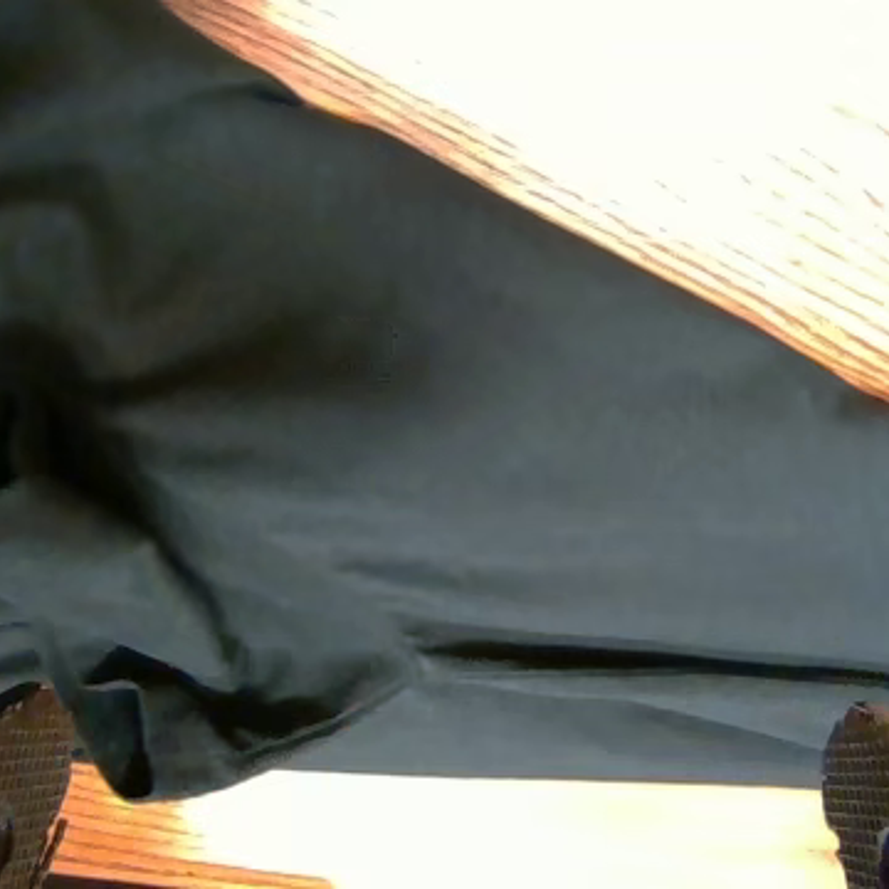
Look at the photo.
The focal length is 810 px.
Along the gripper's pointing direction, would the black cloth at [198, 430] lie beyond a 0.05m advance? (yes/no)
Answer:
Yes
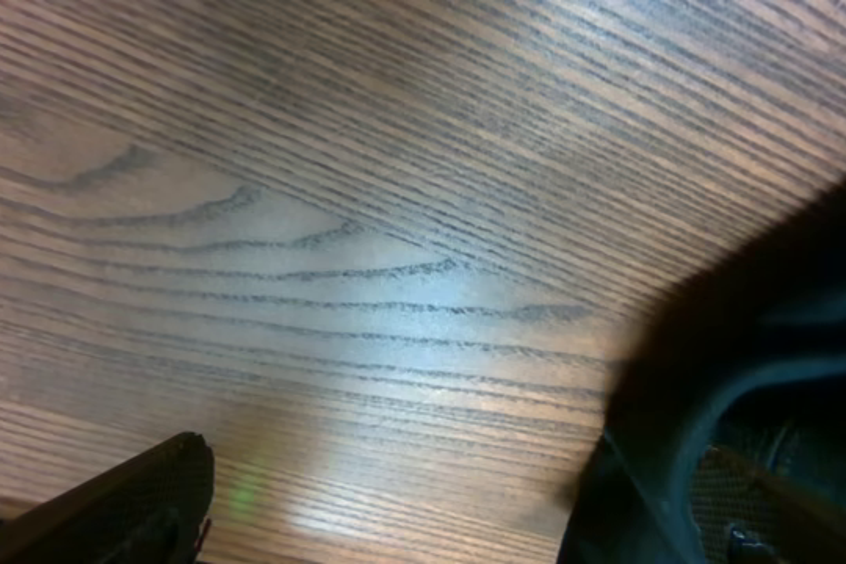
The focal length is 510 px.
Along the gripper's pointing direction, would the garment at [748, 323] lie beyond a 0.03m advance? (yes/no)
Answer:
Yes
